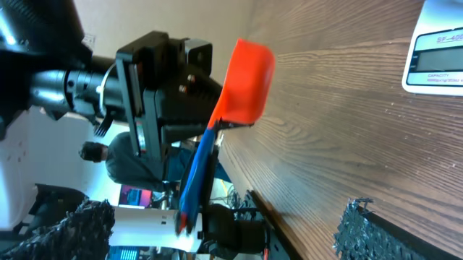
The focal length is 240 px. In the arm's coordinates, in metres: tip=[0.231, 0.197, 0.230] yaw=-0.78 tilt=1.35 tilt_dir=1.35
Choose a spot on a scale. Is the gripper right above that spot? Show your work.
Scale: pixel (432, 72)
Going straight down, the gripper lands at: (229, 214)
Offset right in the picture ≈ 0.011 m
Offset up in the picture ≈ 0.158 m
Picture right, in the arm's axes = (cos(yaw), sin(yaw)) = (cos(-0.78), sin(-0.78)) = (0.711, -0.703)
Picture up, in the arm's axes = (-sin(yaw), cos(yaw)) = (0.703, 0.711)
Move = offset right · picture right + offset up · picture up = 0.011 · (0.711, -0.703) + 0.158 · (0.703, 0.711) = (0.119, 0.105) m
New position = tip + move = (0.231, 0.197) + (0.119, 0.105) = (0.350, 0.302) m
Length of the move = √(0.119² + 0.105²) = 0.159 m
Lined up (within 0.02 m)? 0.159 ≥ 0.02, so no
